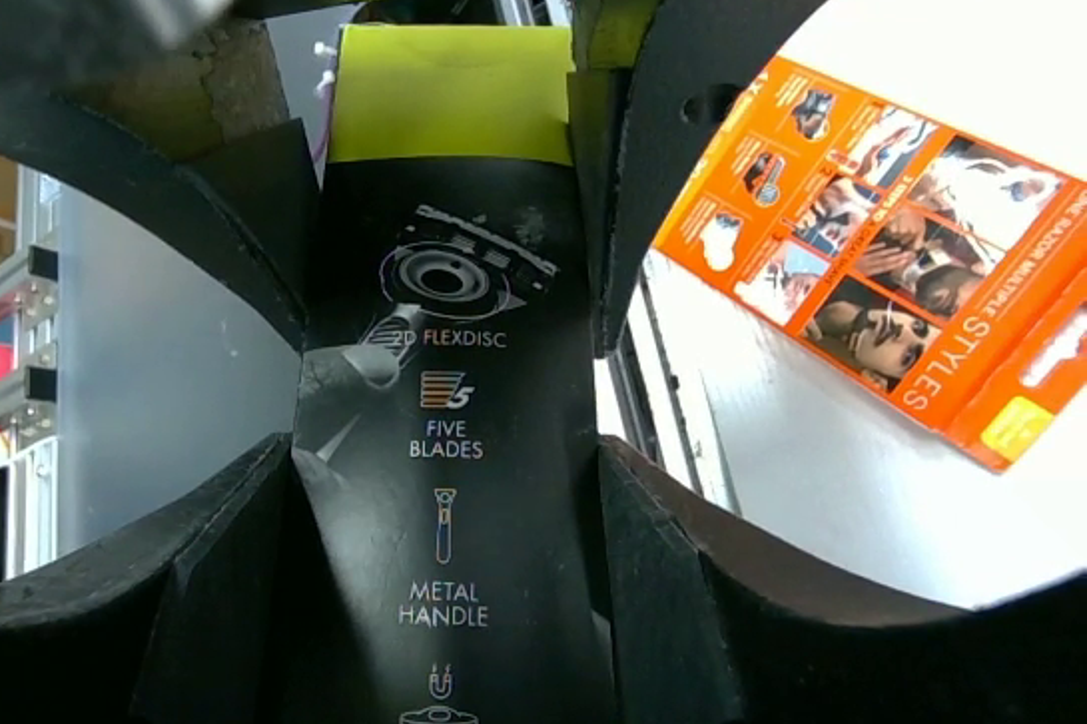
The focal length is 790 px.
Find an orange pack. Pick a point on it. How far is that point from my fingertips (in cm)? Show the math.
Where the fingertips would meet: pixel (429, 433), depth ≈ 14.9 cm
Orange pack: pixel (912, 248), depth ≈ 29.1 cm
Forward = object depth − fingertip depth = 29.1 − 14.9 = 14.2 cm
Right of the fingertips ≈ 17.7 cm
Down from the fingertips ≈ -5.1 cm
Total distance = √(forward² + right² + down²) = √(14.2² + 17.7² + (-5.1)²) = 23.3 cm
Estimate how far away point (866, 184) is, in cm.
30.4
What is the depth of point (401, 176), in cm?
15.8
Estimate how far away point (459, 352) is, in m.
0.140
